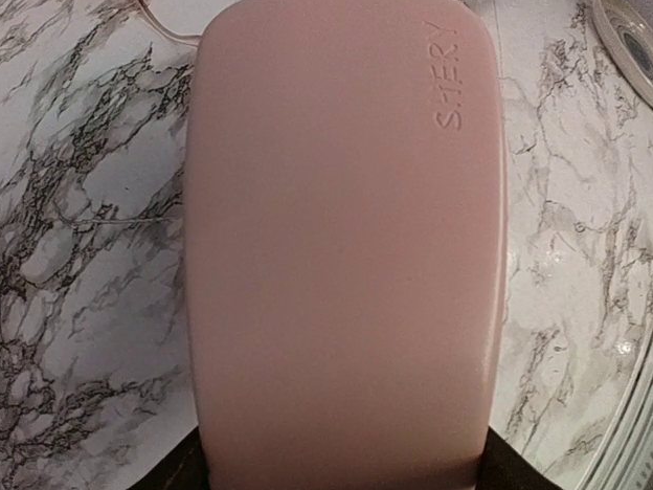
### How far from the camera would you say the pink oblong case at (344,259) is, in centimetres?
about 6.8cm

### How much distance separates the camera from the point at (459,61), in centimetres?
about 6.6cm

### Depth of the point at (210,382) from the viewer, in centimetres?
about 7.0cm

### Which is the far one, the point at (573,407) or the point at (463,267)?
the point at (573,407)

